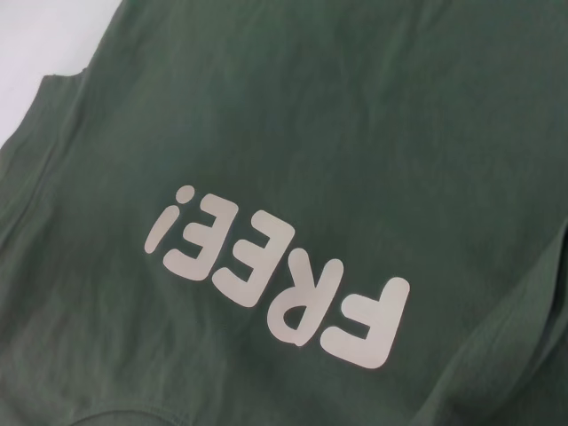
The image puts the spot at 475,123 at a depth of 286 millimeters.
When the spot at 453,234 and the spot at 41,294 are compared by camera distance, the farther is the spot at 41,294.
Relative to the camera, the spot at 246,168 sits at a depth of 346 millimeters.
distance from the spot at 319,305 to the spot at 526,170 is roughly 124 millimeters
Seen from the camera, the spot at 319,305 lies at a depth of 286 millimeters.
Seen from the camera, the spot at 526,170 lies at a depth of 264 millimeters.
